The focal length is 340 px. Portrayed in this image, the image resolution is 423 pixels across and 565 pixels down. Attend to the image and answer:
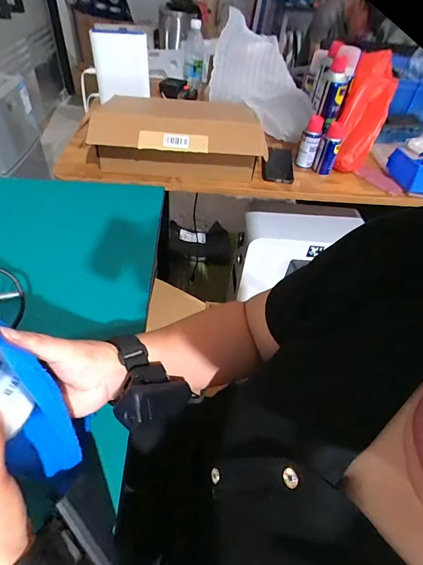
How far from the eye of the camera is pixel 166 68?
5.757 feet

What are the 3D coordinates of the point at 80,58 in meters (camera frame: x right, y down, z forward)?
(-0.852, -1.460, 2.230)

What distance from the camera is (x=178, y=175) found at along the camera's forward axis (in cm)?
79.1

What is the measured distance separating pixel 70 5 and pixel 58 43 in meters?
0.25

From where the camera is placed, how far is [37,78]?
2.26m

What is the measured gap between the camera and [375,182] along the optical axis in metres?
0.87

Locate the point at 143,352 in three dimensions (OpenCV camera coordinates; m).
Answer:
(-0.066, 0.068, 0.334)

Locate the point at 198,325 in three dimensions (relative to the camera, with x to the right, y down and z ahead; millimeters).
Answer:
(-15, 49, 388)

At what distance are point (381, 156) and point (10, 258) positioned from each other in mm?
1017

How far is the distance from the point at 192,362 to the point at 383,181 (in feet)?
2.53

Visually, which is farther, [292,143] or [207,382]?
[292,143]

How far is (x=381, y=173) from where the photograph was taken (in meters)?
0.90

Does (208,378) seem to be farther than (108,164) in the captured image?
No

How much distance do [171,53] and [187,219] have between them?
794mm

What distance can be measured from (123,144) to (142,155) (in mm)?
76

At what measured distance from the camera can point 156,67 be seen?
176.9 cm

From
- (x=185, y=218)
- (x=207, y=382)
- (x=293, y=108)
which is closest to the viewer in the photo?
(x=207, y=382)

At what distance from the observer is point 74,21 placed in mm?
2057

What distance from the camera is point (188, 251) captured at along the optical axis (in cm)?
161.0

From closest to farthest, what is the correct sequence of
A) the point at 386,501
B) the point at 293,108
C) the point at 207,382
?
the point at 386,501 → the point at 207,382 → the point at 293,108

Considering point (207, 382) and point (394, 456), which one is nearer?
point (394, 456)

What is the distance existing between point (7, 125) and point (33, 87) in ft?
4.83

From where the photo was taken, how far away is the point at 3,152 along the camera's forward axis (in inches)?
44.12
